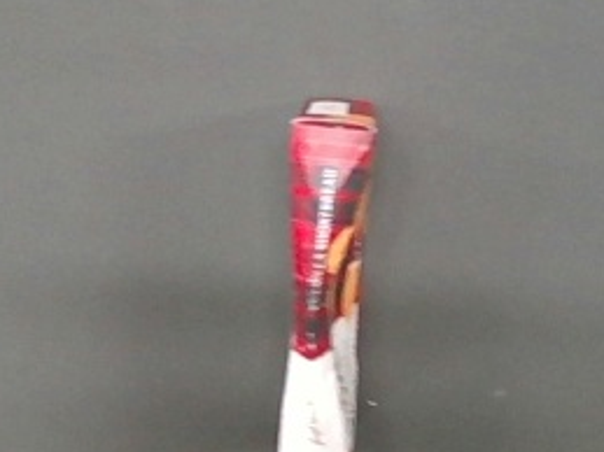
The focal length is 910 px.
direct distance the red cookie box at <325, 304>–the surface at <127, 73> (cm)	19.7
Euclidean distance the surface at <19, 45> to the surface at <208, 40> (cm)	11.5
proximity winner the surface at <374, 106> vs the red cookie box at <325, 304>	red cookie box at <325, 304>
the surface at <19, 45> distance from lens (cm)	55.1
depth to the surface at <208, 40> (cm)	54.7
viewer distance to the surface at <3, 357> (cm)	59.7
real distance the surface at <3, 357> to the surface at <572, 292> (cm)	37.5
